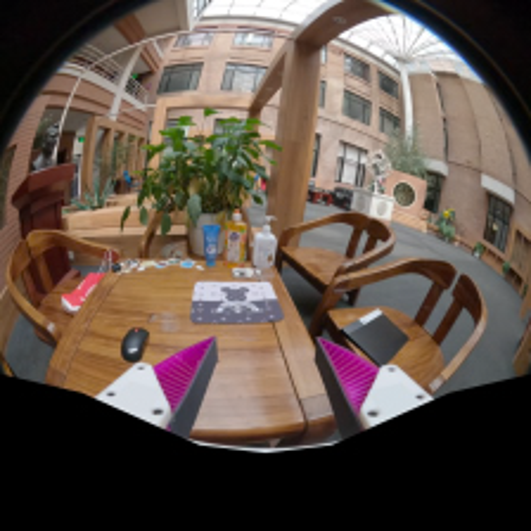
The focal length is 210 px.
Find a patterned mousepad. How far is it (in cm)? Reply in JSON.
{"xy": [235, 302], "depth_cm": 60.1}
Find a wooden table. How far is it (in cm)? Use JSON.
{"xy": [238, 356], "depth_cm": 42.0}
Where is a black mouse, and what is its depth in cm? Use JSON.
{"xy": [133, 344], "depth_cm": 35.6}
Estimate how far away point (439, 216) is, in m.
5.437
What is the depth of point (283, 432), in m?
0.274
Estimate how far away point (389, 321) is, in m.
0.821
